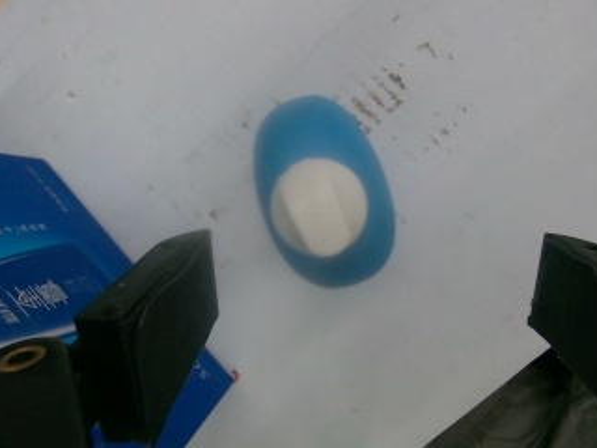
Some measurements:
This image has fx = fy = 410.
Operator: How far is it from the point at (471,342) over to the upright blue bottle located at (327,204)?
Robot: 24.6cm
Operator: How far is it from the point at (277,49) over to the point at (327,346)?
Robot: 24.1cm
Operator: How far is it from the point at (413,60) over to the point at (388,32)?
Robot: 2.9cm
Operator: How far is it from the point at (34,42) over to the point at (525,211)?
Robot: 42.1cm
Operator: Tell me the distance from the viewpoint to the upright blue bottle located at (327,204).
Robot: 12.9cm
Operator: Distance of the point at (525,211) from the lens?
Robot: 30.0cm
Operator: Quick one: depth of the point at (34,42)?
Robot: 35.2cm
